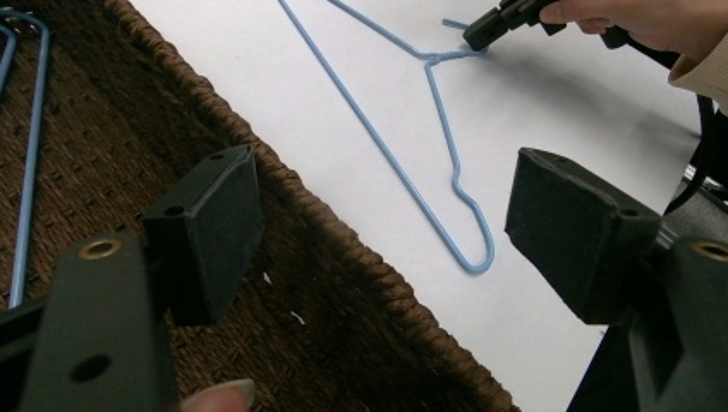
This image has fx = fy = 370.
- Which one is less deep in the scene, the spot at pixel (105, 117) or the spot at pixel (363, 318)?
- The spot at pixel (363, 318).
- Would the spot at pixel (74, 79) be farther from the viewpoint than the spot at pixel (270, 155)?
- Yes.
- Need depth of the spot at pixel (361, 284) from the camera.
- Approximately 115 millimetres.
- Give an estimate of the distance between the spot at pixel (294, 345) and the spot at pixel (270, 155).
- Approximately 121 millimetres.
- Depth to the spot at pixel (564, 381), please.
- Approximately 229 millimetres.
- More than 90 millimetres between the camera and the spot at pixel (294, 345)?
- Yes.
